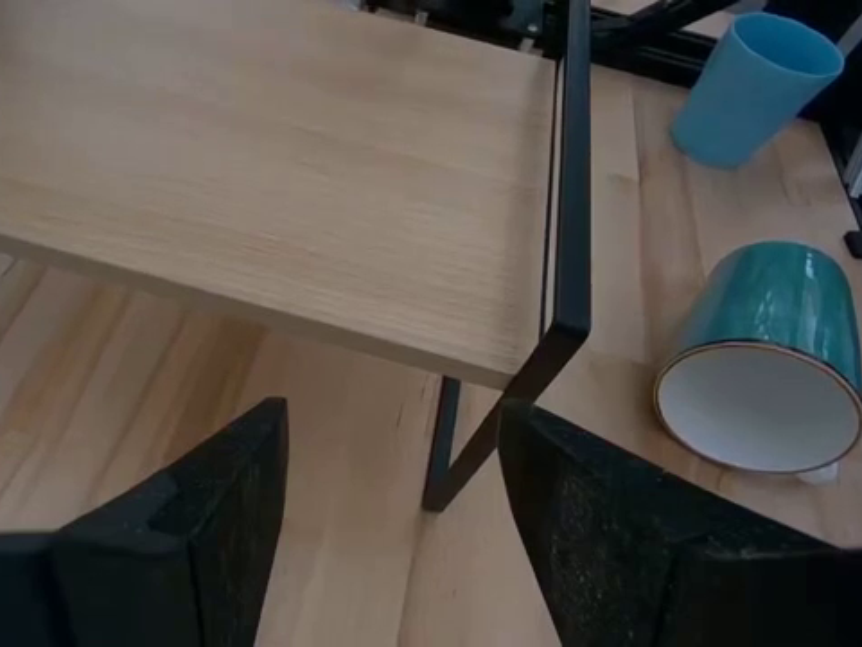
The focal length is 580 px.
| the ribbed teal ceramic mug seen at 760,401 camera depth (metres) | 0.320 |
